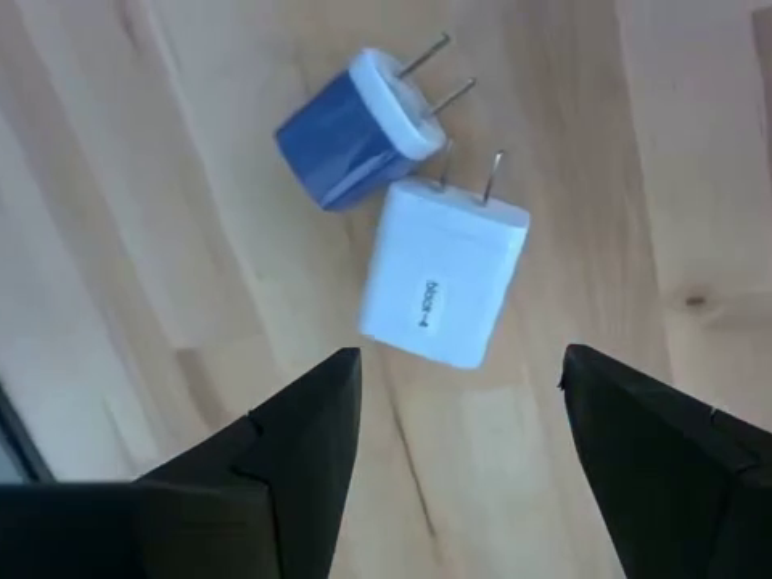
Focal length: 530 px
to point at the blue charger at pixel [364, 134] how must the gripper move in left right and up down
Report lengths in m. Answer: 0.026 meters to the left and 0.046 meters up, roughly.
Estimate the left/right move needed to align the gripper with the white charger at pixel [449, 232]. Report lengths in m. Answer: I'd say 0.004 meters to the left.
you need to point at the white charger at pixel [449, 232] - up or down in your camera picture? Answer: That's a move up.
Report the distance the white charger at pixel [449, 232] lies ahead of the fingertips along the gripper's heading. Report lengths in m. Answer: Around 0.038 meters to go.
How much more must the gripper move forward for its fingers to be level with the blue charger at pixel [364, 134]? Report lengths in m. Answer: That'd be 0.041 meters.
